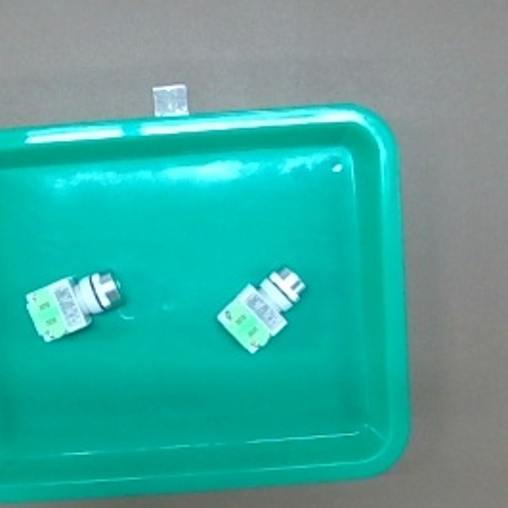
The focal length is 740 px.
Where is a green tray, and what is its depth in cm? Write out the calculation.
Position in the image: (146, 402)
Edge pixels: (153, 119), (181, 491)
Apparent span = sqrt((181 - 153)**2 + (491 - 119)**2) = 373 px
Physical span ~ 26.3 cm
Depth = focal length * physical span / apparent span = 740 * 26.3 / 373 = 52.2 cm
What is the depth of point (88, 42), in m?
0.52
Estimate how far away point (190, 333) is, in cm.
54.9
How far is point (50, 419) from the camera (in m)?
0.56
